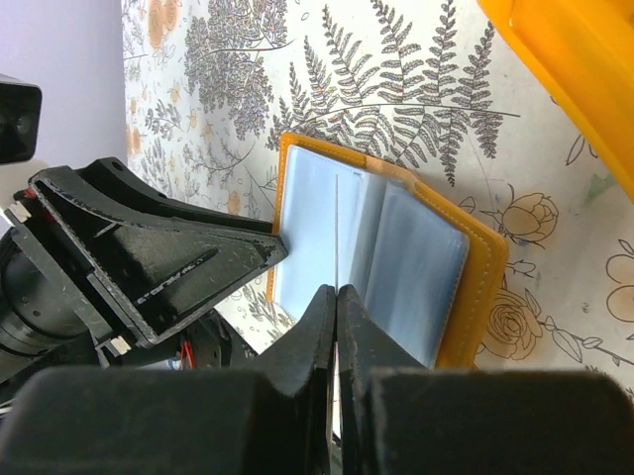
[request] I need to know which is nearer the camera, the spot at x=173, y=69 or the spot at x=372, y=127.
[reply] the spot at x=372, y=127
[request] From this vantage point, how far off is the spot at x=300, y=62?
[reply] 23.1 cm
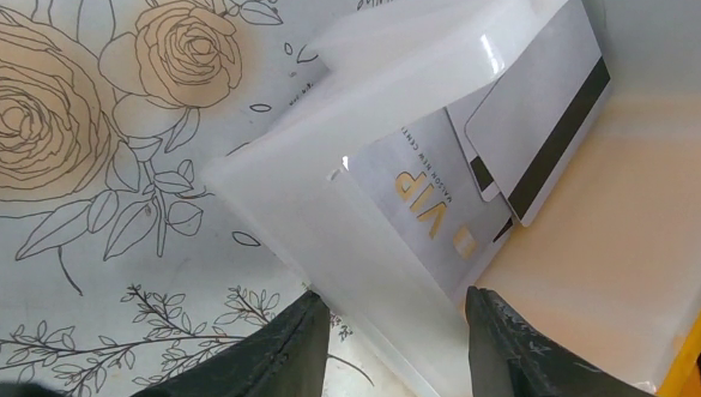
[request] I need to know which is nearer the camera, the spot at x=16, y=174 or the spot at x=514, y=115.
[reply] the spot at x=16, y=174
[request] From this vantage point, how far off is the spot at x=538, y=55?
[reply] 19.6 cm
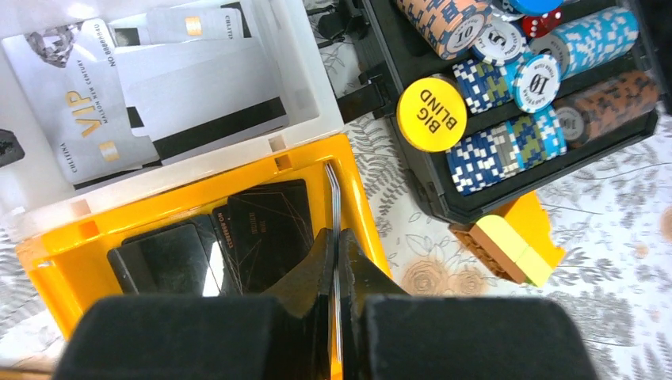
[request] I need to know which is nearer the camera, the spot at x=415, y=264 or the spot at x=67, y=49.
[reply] the spot at x=67, y=49
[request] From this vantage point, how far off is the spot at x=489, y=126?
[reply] 24.7 cm
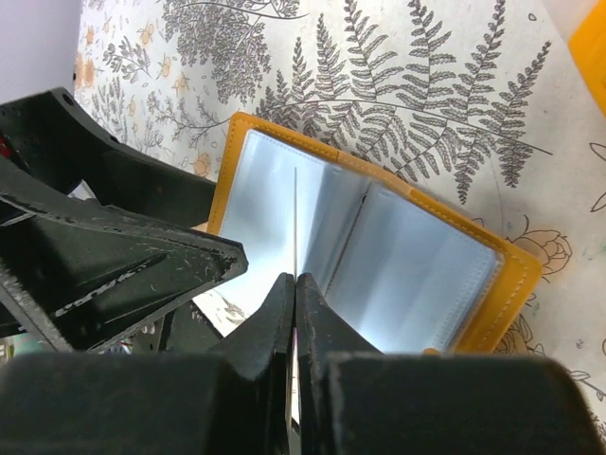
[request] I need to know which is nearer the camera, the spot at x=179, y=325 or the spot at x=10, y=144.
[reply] the spot at x=10, y=144
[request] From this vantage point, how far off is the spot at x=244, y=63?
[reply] 25.2 cm
